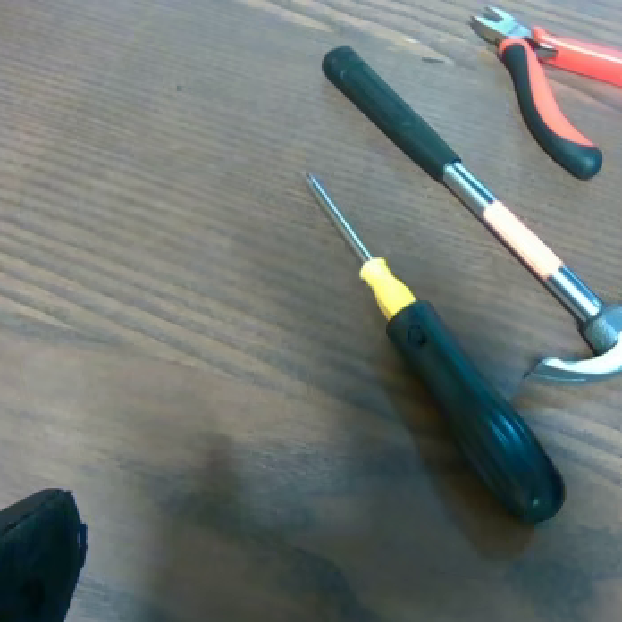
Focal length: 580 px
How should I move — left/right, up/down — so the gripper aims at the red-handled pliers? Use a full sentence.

The gripper is lined up with the red-handled pliers once it moves 3.0 in right and 2.8 in up.

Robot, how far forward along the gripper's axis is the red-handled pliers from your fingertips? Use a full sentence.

The approach depth from the fingertips to the red-handled pliers is about 9.0 in.

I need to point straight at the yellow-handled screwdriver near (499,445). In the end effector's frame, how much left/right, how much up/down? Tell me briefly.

Shift 1.5 in right and 1.4 in down.

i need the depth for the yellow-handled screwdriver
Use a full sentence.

The camera sees the yellow-handled screwdriver at a depth of 6.7 in.

